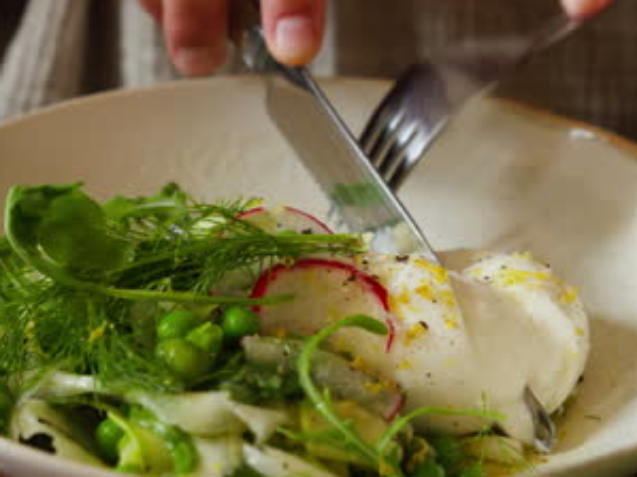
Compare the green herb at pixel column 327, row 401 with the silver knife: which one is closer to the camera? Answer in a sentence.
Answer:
Of the green herb at pixel column 327, row 401 and the silver knife, the camera is closer to the green herb.
